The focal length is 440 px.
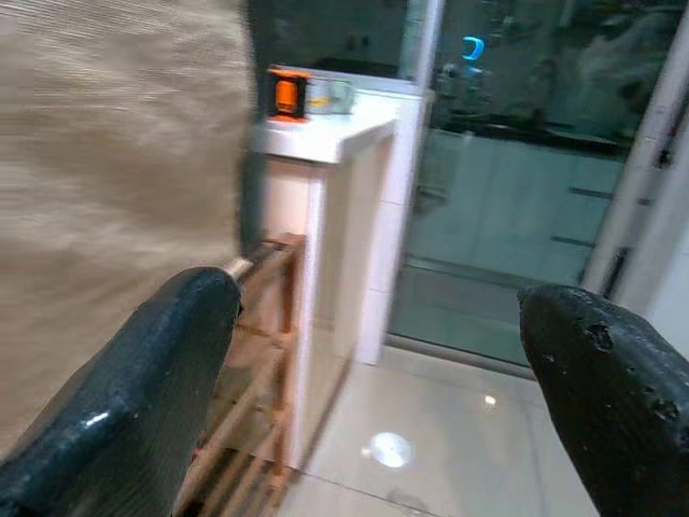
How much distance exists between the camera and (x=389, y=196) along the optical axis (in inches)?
44.15

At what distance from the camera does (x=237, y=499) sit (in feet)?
2.329

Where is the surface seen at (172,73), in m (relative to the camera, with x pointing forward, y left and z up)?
(0.326, 0.131, 0.134)

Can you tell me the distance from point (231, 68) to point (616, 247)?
1137 mm

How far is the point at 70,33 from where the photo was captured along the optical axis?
24.5 cm

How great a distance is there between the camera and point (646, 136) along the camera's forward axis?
105.6cm

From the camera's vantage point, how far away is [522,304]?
101mm

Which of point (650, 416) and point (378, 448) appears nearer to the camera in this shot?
point (650, 416)

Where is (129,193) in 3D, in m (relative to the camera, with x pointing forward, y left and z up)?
(0.310, 0.156, 0.042)

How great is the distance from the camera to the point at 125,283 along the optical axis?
12.62 inches

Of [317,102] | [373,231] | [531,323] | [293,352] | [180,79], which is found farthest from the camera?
[373,231]

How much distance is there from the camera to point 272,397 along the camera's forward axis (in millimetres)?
817

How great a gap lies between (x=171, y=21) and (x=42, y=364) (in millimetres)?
252

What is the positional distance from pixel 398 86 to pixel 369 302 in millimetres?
577

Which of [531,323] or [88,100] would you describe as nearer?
[531,323]

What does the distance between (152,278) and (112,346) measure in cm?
30.8

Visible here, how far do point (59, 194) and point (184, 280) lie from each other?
22.5 cm

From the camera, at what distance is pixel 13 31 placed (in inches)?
8.60

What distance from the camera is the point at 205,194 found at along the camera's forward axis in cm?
40.8

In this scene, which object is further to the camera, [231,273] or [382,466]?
[382,466]

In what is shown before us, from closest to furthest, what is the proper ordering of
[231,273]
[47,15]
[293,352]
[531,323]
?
[531,323], [47,15], [231,273], [293,352]

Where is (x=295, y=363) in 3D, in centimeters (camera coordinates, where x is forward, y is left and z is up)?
(79.9, 9.4, -20.5)

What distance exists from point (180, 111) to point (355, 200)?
1.950 feet
